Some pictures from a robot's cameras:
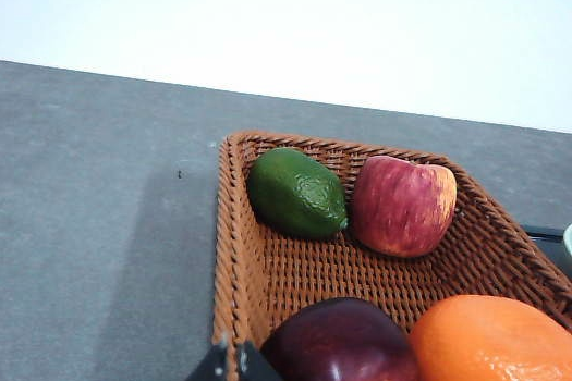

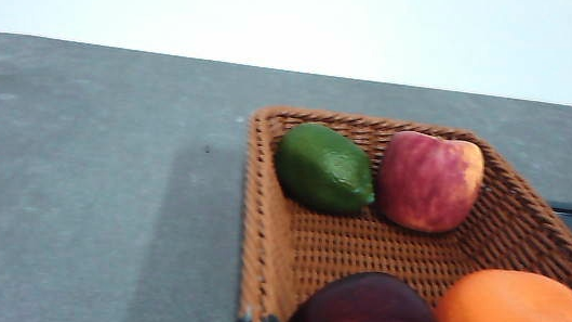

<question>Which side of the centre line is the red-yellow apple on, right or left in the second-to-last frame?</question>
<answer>Right</answer>
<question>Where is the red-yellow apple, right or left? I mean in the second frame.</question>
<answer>Right</answer>
